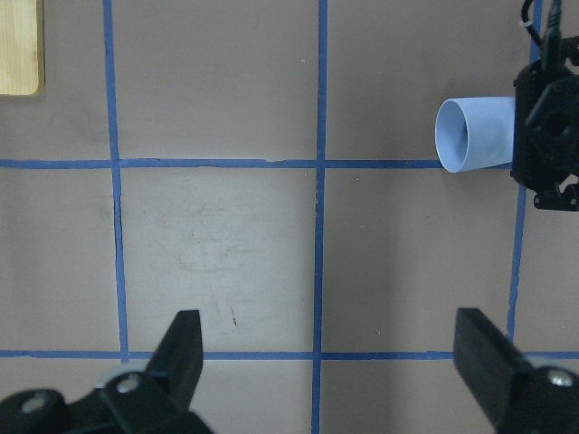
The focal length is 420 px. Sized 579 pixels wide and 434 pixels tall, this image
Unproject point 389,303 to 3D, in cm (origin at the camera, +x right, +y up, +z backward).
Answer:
(11.7, -10.2, -50.5)

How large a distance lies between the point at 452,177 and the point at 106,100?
0.414 m

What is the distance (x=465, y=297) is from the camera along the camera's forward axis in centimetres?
50.5

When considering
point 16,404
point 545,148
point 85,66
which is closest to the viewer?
point 16,404

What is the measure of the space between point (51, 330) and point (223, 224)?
24.6 centimetres

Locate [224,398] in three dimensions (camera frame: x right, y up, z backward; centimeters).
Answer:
(-8.2, -22.0, -51.3)

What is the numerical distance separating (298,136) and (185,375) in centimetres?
39.9

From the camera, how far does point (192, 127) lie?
1.597 ft

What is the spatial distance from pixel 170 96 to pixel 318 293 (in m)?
0.289

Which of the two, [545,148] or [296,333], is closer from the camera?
[545,148]

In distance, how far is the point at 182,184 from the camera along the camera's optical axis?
1.616 feet

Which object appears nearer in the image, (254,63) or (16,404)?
(16,404)

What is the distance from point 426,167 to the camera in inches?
19.45

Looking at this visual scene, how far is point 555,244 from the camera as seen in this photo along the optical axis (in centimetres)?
50.2

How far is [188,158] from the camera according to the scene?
1.608 ft

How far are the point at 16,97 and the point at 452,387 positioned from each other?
62.0cm

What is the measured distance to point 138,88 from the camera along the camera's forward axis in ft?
1.583

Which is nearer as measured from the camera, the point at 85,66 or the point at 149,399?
the point at 149,399

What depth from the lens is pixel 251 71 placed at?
48.1cm

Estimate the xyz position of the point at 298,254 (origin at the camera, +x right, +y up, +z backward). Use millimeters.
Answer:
(8, -43, -500)

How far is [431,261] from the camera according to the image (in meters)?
0.502

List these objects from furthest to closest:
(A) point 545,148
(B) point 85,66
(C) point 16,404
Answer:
(B) point 85,66, (A) point 545,148, (C) point 16,404

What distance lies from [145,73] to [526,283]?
513 millimetres
